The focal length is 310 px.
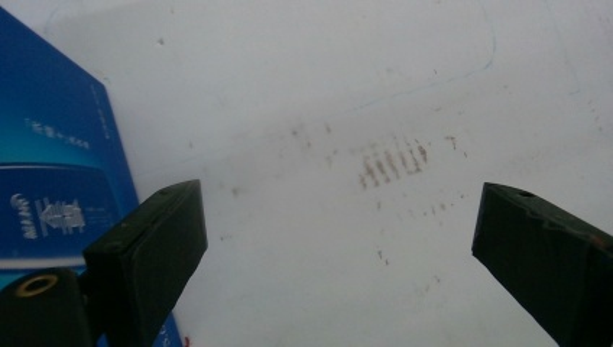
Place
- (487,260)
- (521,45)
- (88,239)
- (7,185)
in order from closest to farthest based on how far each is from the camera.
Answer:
(487,260) → (7,185) → (88,239) → (521,45)

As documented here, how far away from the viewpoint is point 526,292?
7.6 cm

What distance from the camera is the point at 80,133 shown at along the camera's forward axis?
0.695ft

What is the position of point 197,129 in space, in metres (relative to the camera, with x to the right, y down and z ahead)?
(-0.099, -0.041, 0.285)

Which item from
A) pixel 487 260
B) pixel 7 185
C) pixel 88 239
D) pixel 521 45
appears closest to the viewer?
pixel 487 260

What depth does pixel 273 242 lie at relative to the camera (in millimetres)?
281

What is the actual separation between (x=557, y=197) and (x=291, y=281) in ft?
0.909

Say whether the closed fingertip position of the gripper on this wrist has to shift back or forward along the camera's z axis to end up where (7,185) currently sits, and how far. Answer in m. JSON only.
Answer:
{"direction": "forward", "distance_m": 0.025}

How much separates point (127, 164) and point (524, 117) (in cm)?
38.4

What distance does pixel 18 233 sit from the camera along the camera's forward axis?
0.447ft

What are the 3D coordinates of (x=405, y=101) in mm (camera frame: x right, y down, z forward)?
(96, -71, 306)

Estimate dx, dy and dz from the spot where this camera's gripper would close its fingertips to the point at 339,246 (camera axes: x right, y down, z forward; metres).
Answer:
(0.020, 0.059, 0.173)

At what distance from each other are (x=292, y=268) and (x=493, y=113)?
250 millimetres

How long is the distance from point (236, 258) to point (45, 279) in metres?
0.223

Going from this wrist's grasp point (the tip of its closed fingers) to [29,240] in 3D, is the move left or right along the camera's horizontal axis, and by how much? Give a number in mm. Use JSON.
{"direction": "left", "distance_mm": 135}

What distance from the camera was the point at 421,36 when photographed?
0.315m

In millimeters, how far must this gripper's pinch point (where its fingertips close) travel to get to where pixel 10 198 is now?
143

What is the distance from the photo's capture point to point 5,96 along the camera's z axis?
154mm

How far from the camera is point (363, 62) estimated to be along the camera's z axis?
1.005 ft

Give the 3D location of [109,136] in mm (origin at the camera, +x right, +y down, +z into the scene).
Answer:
(-162, -31, 255)

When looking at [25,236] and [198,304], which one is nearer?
[25,236]

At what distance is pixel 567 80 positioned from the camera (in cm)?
32.7

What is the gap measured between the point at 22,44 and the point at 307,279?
0.843 ft

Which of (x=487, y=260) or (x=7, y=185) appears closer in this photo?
(x=487, y=260)

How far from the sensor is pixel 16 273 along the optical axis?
0.130 metres

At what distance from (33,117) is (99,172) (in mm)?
58

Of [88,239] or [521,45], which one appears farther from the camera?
[521,45]
